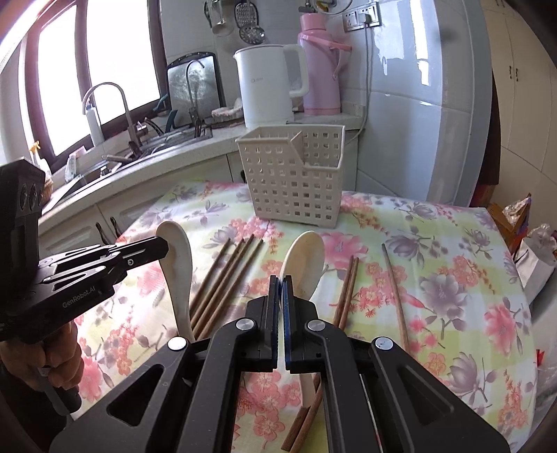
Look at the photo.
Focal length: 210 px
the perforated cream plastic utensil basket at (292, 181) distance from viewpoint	307 mm.
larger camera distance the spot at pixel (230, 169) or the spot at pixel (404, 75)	The spot at pixel (230, 169).
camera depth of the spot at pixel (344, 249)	305 mm.
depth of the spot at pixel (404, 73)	372 mm.
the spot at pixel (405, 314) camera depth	209 mm.
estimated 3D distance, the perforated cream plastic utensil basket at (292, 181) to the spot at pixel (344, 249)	125 mm.
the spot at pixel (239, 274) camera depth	287 mm.
